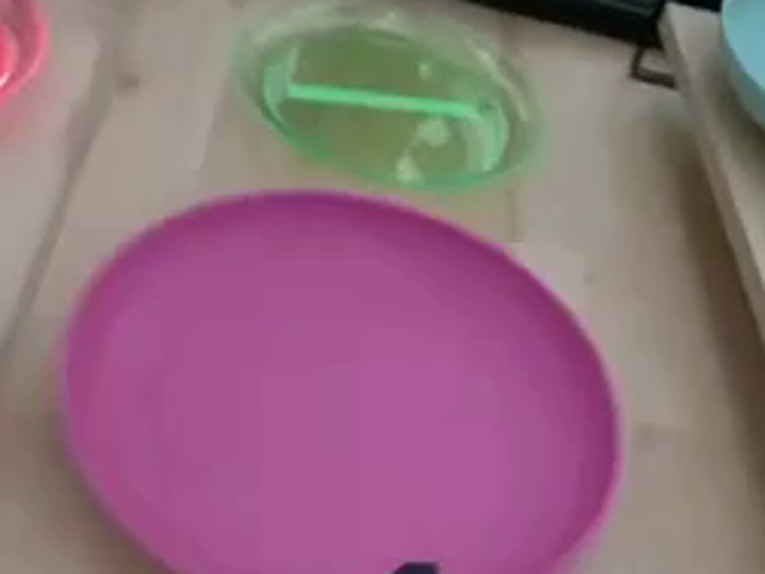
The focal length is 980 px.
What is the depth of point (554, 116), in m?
0.519
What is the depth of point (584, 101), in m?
0.537
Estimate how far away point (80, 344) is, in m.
0.321
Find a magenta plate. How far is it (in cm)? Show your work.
Position in the image: (341, 399)
Endpoints: (65, 411), (617, 411)
Apparent size = 617 − 65 = 552 px
Real size ≈ 19.0 cm
Depth = focal length × real size ÷ apparent size = 980 × 19.0 ÷ 552 = 33.7 cm
